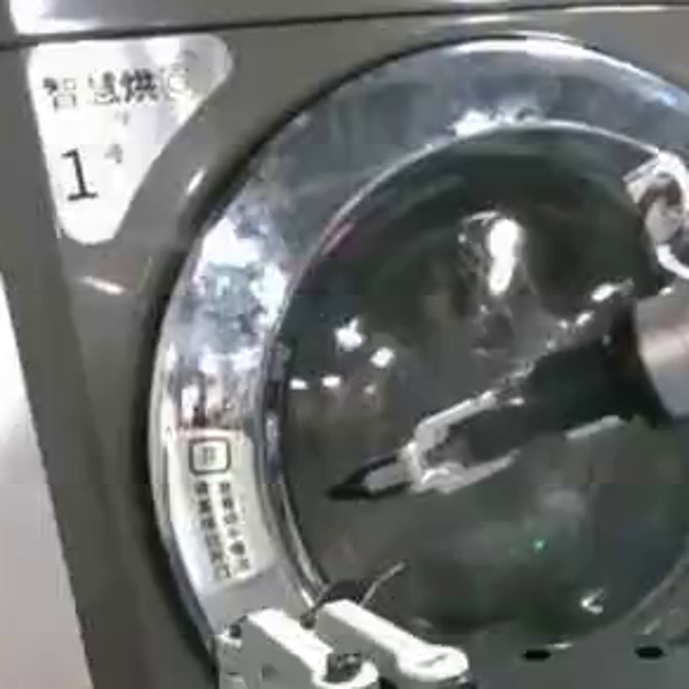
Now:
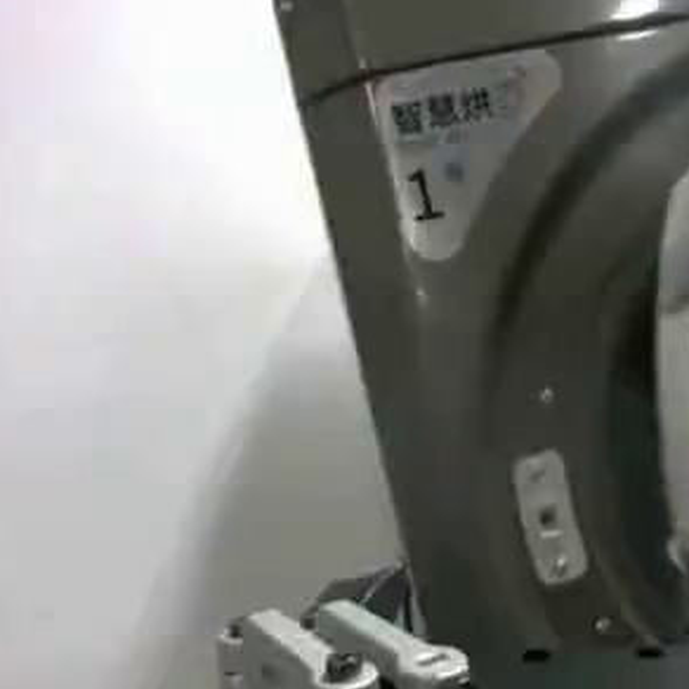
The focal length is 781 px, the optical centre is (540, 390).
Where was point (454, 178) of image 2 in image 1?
[111, 159]
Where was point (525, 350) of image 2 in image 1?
[182, 337]
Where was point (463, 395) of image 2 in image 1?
[113, 379]
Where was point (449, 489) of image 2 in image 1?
[97, 471]
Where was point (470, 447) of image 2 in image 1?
[119, 430]
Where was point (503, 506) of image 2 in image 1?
[151, 489]
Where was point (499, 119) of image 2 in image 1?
[162, 103]
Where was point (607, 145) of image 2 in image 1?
[277, 138]
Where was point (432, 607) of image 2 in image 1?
[81, 585]
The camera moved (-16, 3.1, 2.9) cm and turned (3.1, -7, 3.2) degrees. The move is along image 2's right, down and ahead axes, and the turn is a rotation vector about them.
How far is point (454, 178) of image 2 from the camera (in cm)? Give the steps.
In image 1: (111, 159)
Lens distortion: small
Corrected for the turn = (111, 159) rotated by (-3.1, 7, -3.2) degrees = (223, 236)
Parallax in x = 223 - 454 = -231 px
Pixels from centre = 223 - 540 = -317 px
Depth = (focal length · move right - pixels from centre · move ahead) / parallax = (781 · (-16) - (-317) · 2.9) / (-231) = (-12496 - (-919.3)) / (-231) = -11576.7 / (-231) = 50.1 cm
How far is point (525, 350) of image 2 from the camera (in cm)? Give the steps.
In image 1: (182, 337)
Lens distortion: small
Corrected for the turn = (182, 337) rotated by (-3.1, 7, -3.2) degrees = (291, 397)
Parallax in x = 291 - 525 = -234 px
Pixels from centre = 291 - 540 = -249 px
Depth = (focal length · move right - pixels from centre · move ahead) / parallax = (781 · (-16) - (-249) · 2.9) / (-234) = (-12496 - (-722.1)) / (-234) = -11773.9 / (-234) = 50.3 cm
